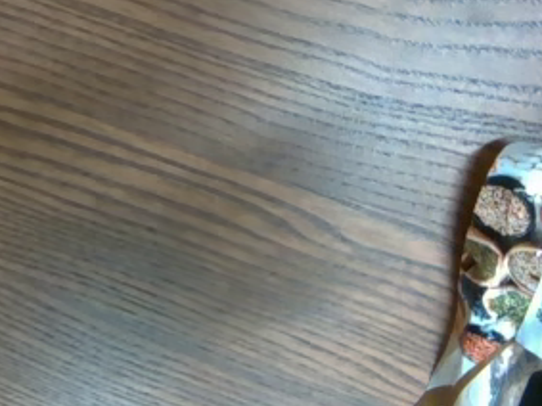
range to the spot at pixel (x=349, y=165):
9.4 inches
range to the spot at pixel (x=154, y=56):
8.9 inches
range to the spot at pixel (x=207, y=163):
9.2 inches
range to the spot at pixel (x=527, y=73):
9.3 inches
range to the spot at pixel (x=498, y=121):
9.4 inches
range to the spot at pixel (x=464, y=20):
9.1 inches
